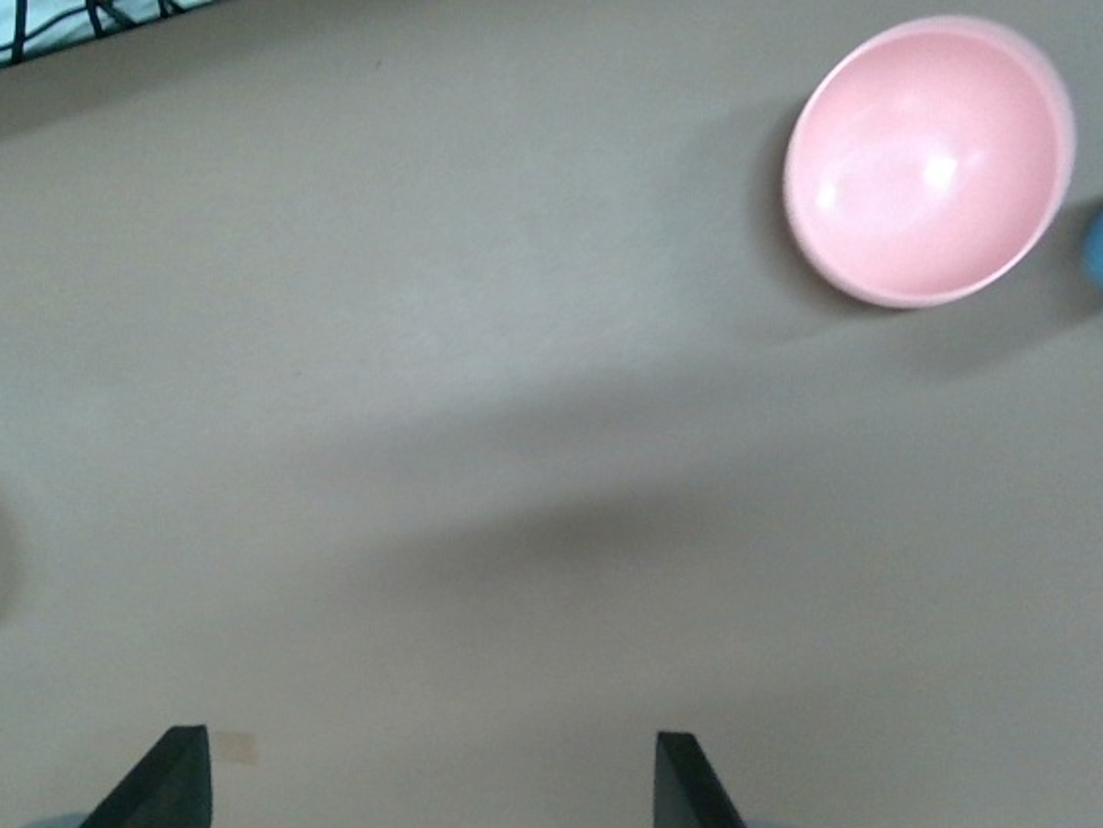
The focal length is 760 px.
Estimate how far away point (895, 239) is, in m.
0.417
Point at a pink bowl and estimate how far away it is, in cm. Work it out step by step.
Pixel: (926, 163)
Endpoints: (836, 68), (1024, 256)
Size in pixels = √((1024 − 836)² + (256 − 68)²) = 266 px
True size ≈ 13.5 cm
Distance from the camera = focal length × true size ÷ size in pixels = 760 × 13.5 ÷ 266 = 38.6 cm
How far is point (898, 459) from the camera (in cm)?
45.2
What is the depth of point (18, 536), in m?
0.504
